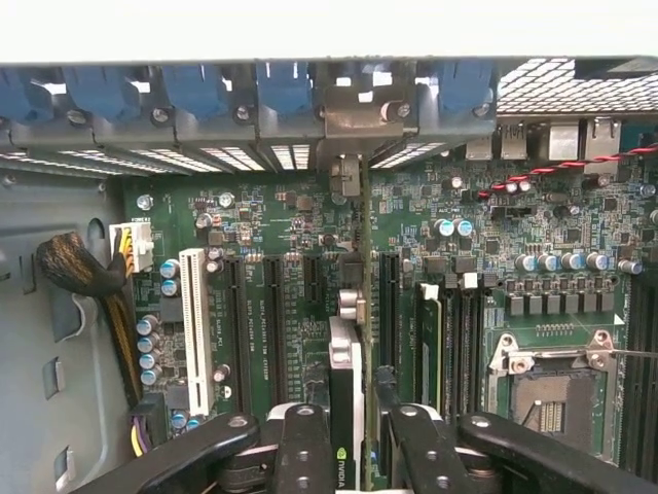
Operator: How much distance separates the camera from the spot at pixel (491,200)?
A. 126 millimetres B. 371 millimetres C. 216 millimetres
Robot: C. 216 millimetres
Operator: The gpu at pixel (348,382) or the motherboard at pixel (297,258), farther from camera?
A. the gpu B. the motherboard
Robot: B. the motherboard
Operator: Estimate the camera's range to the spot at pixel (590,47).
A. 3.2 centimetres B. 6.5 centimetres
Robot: B. 6.5 centimetres
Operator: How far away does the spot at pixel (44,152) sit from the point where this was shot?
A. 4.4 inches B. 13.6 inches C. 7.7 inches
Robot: A. 4.4 inches
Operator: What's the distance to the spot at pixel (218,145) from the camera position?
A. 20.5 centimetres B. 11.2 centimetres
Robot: B. 11.2 centimetres
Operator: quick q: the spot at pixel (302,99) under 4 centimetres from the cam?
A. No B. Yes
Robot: A. No
